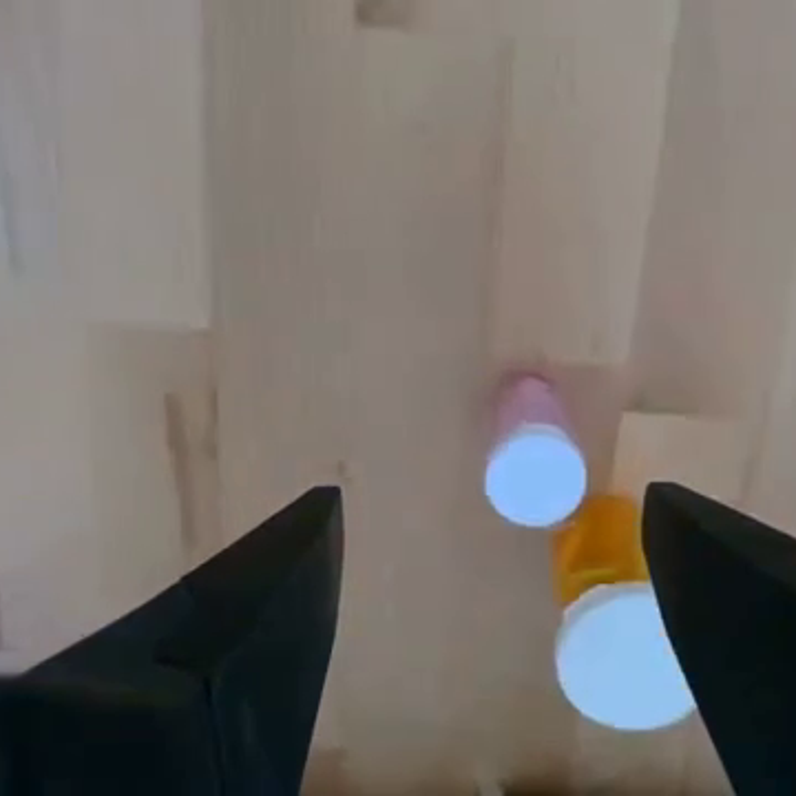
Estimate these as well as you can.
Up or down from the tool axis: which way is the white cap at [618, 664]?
down
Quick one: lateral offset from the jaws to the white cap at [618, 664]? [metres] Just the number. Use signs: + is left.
-0.038
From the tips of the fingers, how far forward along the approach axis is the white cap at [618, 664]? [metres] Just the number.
0.059
